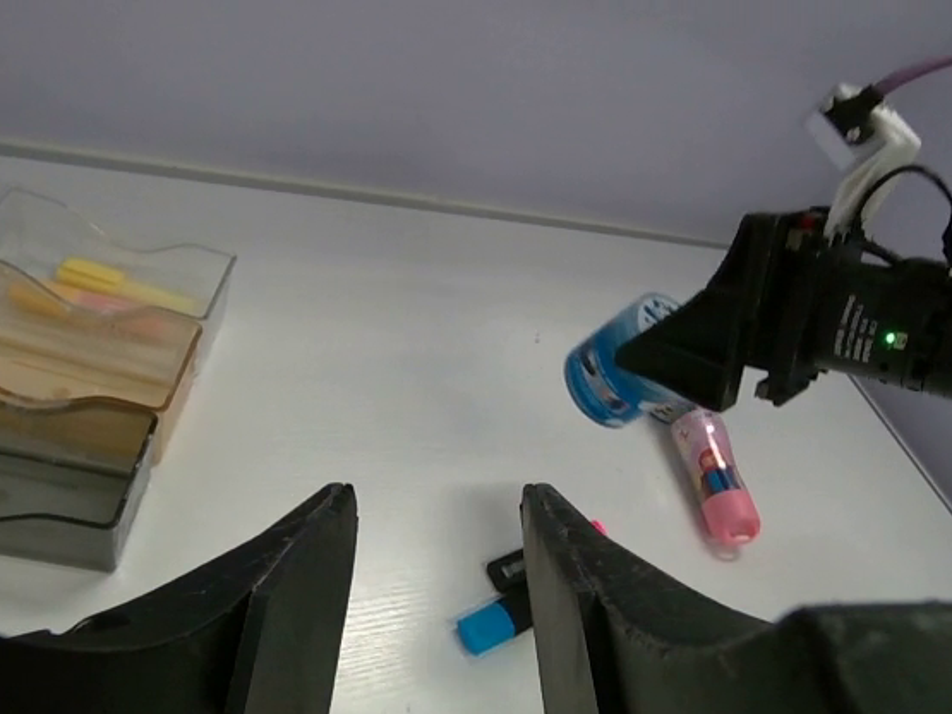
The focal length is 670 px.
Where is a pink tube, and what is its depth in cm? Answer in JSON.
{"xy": [700, 433], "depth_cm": 60.6}
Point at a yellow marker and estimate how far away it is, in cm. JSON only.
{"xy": [90, 275], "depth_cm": 50.0}
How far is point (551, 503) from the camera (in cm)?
12.6
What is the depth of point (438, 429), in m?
0.549
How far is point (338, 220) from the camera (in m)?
0.671
